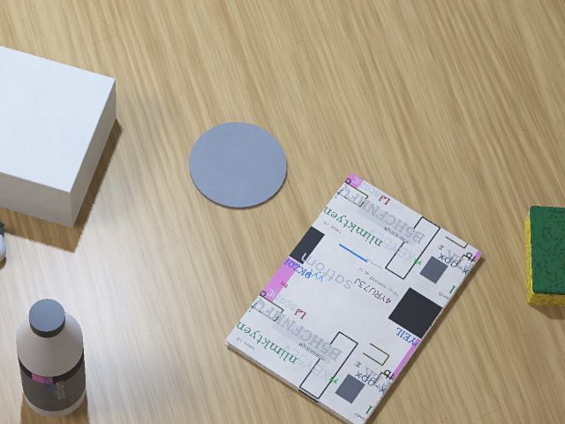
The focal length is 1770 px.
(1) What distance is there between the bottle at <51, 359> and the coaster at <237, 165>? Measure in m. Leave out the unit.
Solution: 0.33
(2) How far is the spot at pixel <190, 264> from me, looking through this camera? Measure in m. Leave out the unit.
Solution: 1.68
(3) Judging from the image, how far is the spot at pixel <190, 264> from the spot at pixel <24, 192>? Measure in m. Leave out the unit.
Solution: 0.17
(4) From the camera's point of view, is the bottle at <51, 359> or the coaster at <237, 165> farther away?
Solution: coaster
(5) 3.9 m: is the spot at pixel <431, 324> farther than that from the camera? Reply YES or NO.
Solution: NO
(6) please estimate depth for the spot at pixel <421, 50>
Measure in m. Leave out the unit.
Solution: 1.81
